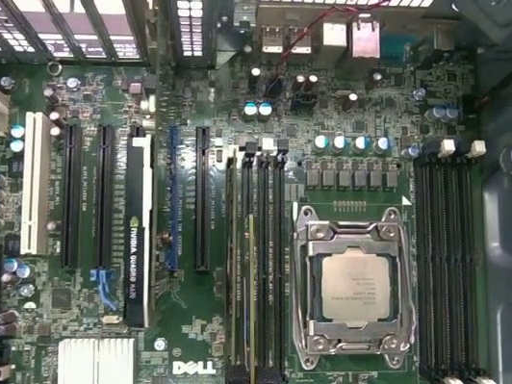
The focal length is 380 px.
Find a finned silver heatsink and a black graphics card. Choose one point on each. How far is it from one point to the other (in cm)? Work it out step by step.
Finned silver heatsink: at (96, 374), depth ≈ 22.4 cm
Black graphics card: at (139, 231), depth ≈ 17.2 cm
Offset across the image ≈ 9.2 cm
Depth offset = 22.4 - 17.2 = 5.2 cm
Distance = √(offset across the image² + depth offset²) = √(9.2² + 5.2²) = 10.6 cm
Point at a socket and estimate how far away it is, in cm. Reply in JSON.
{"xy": [354, 286], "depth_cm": 23.7}
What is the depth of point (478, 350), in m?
0.24
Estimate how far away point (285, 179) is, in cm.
24.7
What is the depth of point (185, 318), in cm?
23.9
